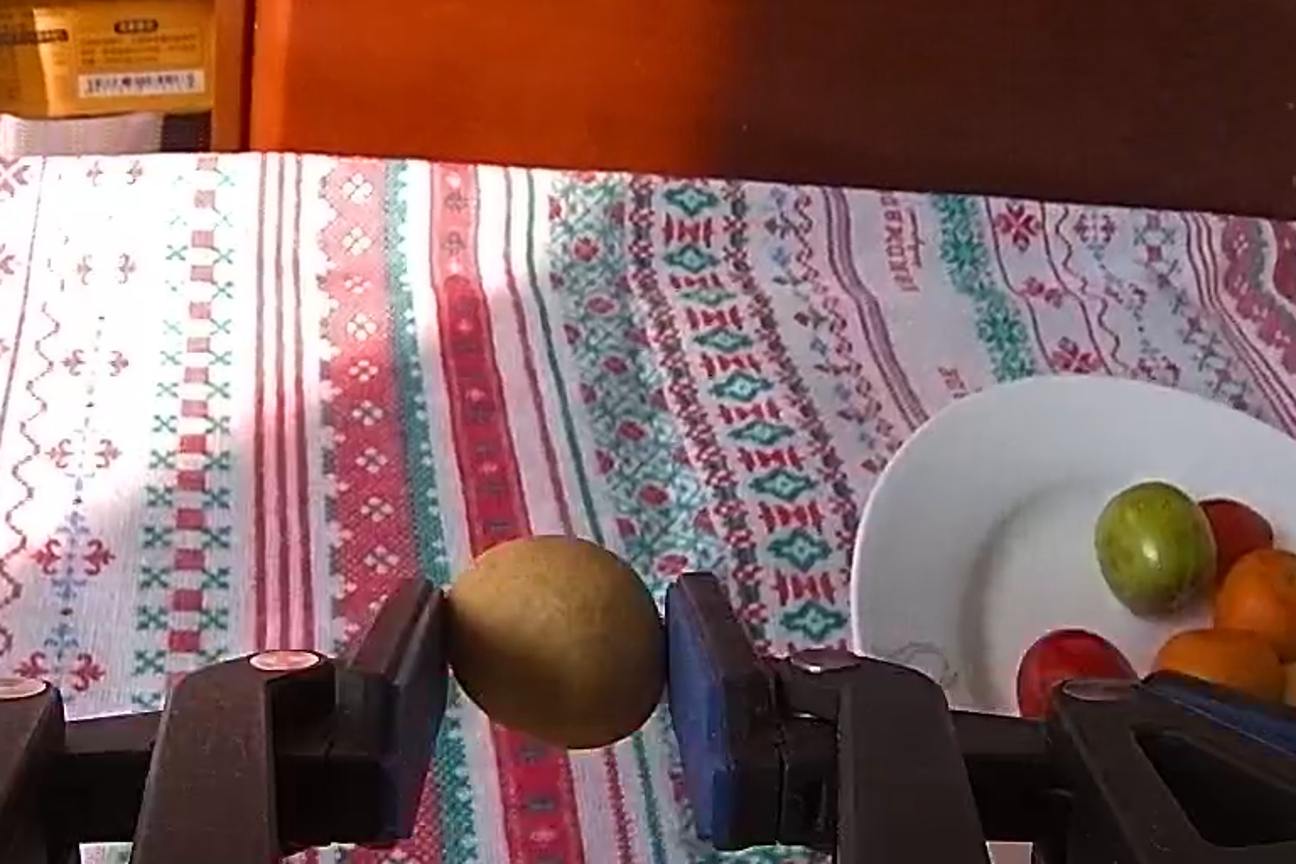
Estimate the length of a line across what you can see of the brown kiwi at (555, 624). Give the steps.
True size ≈ 2.4 cm
Opposite edges: (551, 535), (562, 749)
Apparent size = √((562 − 551)² + (749 − 535)²) = 214 px
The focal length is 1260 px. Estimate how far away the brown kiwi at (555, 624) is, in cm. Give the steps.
Depth = focal length × true size / apparent size = 1260 × 2.4 / 214 = 14.1 cm
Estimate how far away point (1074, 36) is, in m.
0.379
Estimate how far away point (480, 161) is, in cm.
38.5
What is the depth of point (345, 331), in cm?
31.9
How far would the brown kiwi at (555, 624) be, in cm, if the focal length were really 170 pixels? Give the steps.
Depth = focal length × true size / apparent size = 170 × 2.4 / 214 = 1.9 cm
